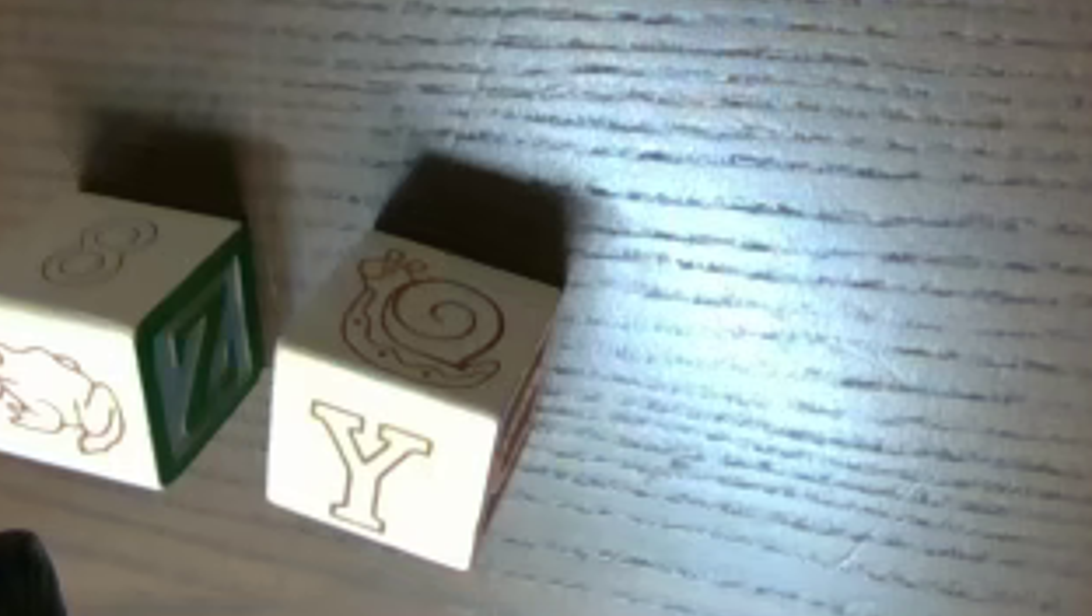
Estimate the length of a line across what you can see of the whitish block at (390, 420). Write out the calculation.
Actual size: about 4.0 cm
Edge pixels: (354, 530), (447, 252)
Apparent size = sqrt((447 - 354)^2 + (530 - 252)^2) = 293 px
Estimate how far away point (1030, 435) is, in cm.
15.5
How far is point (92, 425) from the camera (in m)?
0.16
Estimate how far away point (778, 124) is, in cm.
14.3
